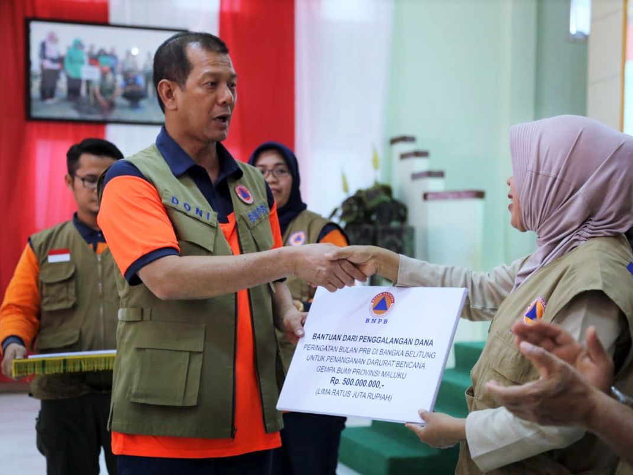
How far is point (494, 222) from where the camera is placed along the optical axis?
307 inches

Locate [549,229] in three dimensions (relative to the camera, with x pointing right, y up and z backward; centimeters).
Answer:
(50, 2, -154)

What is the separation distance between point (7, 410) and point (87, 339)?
3.65 metres

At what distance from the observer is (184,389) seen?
1.61 meters

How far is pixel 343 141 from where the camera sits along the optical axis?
736 centimetres

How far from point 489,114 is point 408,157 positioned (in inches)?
51.6

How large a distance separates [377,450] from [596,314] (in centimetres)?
290

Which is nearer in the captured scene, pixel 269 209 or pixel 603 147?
pixel 603 147

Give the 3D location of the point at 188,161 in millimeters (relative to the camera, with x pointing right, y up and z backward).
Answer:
(-311, 185, -1766)

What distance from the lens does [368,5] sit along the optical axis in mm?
7399

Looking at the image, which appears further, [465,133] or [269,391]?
[465,133]

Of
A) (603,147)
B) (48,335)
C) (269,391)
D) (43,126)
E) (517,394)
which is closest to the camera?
(517,394)

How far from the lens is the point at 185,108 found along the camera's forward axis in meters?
1.79

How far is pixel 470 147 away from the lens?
7790 mm

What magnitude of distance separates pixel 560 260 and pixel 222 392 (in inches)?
31.3

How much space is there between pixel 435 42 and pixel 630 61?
2.69 m

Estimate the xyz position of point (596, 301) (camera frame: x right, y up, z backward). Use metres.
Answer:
(0.52, -0.12, -1.34)

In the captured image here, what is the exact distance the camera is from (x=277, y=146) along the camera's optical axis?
3503 mm

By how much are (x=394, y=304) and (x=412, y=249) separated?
5.18 metres

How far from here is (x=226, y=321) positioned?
1687mm

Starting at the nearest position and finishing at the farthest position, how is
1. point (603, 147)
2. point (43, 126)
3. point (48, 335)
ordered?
point (603, 147) < point (48, 335) < point (43, 126)

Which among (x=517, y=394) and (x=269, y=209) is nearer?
(x=517, y=394)

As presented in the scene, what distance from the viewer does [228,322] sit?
169cm
